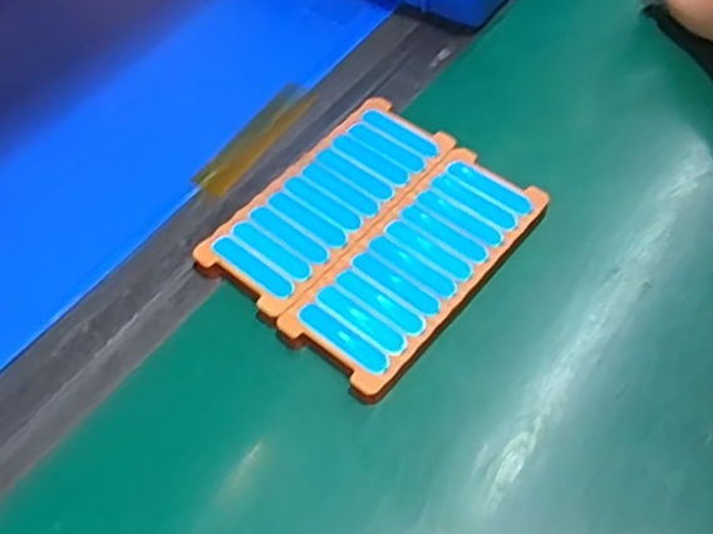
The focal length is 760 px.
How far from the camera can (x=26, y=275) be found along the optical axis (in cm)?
49.3

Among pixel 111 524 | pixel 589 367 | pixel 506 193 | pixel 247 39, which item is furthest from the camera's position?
pixel 247 39

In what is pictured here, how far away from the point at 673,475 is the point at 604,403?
1.94 inches

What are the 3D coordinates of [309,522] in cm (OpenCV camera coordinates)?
(-2.4, 12.8, 38.0)

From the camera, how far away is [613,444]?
0.398 metres

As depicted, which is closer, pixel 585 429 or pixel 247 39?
pixel 585 429

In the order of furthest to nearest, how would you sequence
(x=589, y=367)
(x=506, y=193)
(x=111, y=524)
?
(x=506, y=193) → (x=589, y=367) → (x=111, y=524)

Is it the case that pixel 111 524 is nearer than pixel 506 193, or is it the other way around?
pixel 111 524

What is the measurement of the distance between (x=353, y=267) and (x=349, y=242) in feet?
0.063

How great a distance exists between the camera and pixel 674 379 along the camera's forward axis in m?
0.414

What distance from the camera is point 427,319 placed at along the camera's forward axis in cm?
42.9

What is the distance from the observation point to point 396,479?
395mm

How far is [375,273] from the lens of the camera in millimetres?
447

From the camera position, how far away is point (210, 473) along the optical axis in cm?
39.6

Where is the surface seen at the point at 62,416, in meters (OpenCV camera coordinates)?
(-0.163, 0.083, 0.421)

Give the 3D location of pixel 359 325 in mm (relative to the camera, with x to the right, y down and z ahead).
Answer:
(2, 33, 430)

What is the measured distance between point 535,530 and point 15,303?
33.7cm

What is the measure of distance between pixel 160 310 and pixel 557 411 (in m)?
0.237

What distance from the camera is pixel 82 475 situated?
1.305 ft

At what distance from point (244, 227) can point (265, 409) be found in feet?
0.381

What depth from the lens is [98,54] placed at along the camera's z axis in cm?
62.3

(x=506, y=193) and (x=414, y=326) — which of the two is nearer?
(x=414, y=326)

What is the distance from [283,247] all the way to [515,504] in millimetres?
197
